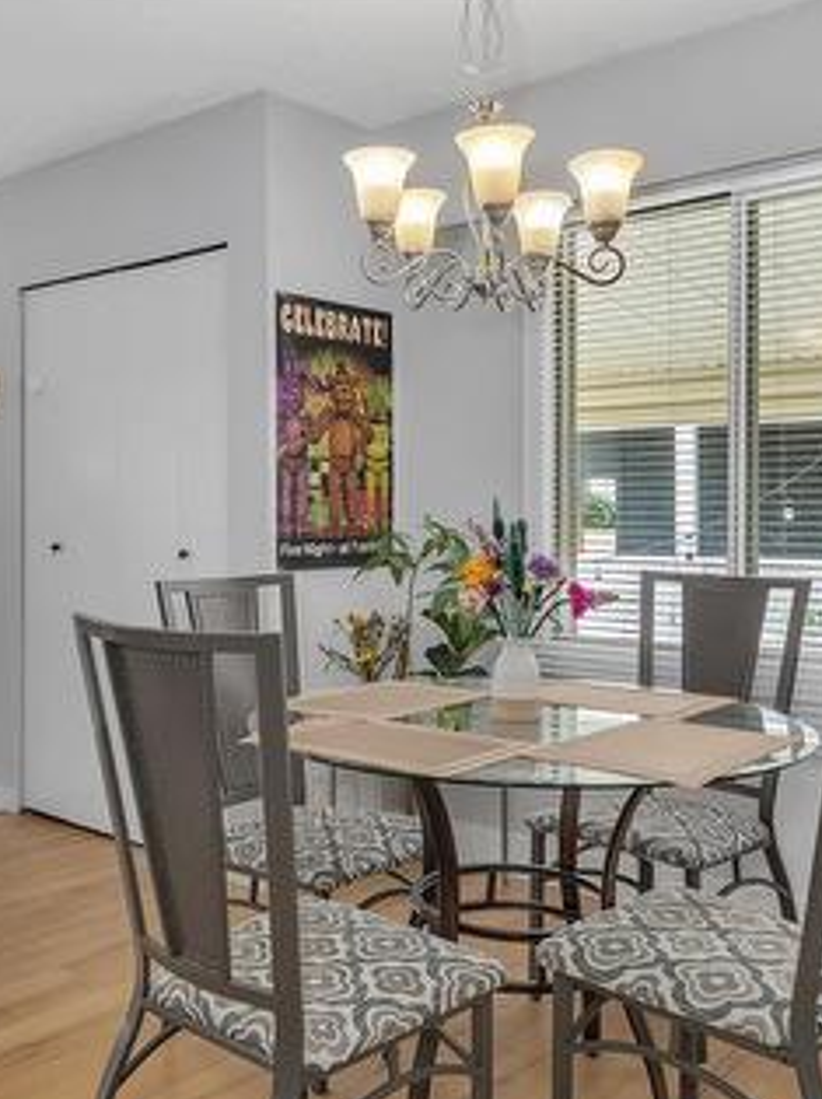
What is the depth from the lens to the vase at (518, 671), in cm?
256.1
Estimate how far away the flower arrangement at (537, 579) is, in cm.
249.6
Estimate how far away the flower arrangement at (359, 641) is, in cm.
393.6
